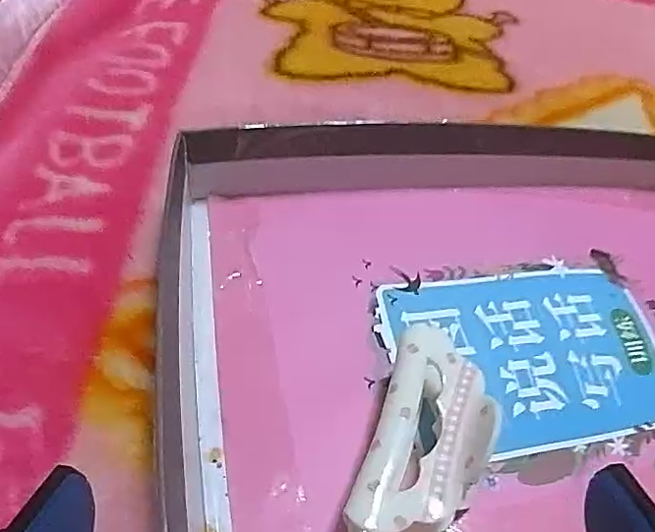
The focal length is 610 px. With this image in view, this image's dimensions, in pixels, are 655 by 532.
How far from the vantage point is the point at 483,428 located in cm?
17.8

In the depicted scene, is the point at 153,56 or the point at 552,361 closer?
the point at 552,361

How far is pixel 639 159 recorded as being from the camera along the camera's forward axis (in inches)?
12.27

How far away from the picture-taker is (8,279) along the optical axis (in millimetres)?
242

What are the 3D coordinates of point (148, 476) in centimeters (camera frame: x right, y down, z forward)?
(-6.2, 7.1, 19.3)

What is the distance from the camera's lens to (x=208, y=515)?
0.183 m

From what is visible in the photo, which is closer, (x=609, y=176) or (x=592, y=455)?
(x=592, y=455)

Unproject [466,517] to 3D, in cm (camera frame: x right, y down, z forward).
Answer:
(4.7, 8.5, 19.0)

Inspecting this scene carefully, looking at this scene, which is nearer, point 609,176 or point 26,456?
point 26,456

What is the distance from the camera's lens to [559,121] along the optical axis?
1.176ft

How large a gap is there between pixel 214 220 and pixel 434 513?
0.164 m

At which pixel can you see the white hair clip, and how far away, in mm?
(421, 450), 176 mm

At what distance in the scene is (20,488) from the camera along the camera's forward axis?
18.3 cm

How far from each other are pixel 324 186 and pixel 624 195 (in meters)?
0.174

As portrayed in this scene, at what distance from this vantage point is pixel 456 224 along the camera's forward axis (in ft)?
0.939

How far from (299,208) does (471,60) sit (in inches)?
7.74

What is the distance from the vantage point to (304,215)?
0.919 ft

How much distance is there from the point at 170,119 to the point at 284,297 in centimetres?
13.8

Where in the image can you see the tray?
(180, 293)
